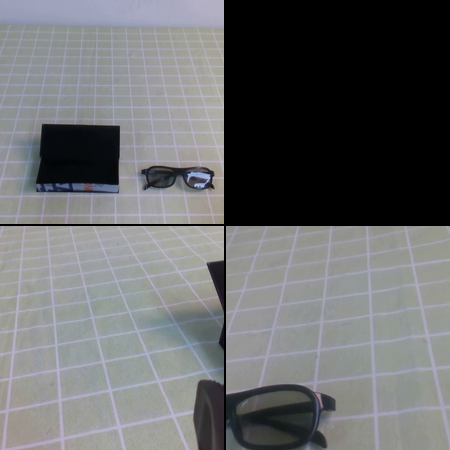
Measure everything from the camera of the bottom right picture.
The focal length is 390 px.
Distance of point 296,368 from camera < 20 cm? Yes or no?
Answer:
no
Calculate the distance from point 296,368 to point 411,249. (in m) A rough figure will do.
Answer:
0.23 m
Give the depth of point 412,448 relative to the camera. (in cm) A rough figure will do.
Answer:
27 cm
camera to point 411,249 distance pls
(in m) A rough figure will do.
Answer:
0.49 m
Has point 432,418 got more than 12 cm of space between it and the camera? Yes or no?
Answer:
yes
